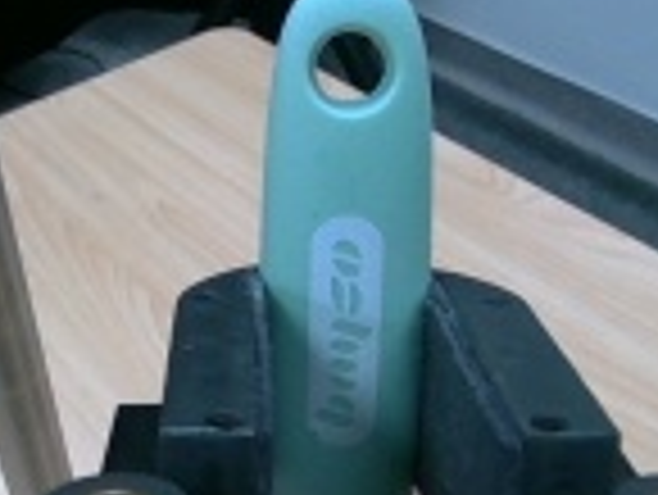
**Can you tell how far the handle located at (342, 156) is from the camera? Answer in a sentence.**
From the viewpoint of this photo, the handle located at (342, 156) is 0.095 meters away.

**Please report the distance between the lens and pixel (165, 224). Tell me briefly.**
The photo places pixel (165, 224) at a depth of 0.585 meters.

**Could you check which is nearer to the camera, pixel (496, 120) or pixel (596, 460)? Answer in a sentence.**
In the comparison between pixel (496, 120) and pixel (596, 460), the closer to the camera is pixel (596, 460).

**What's the distance from my viewpoint to pixel (165, 2)? Tell me briefly.**
The depth of pixel (165, 2) is 1.927 meters.

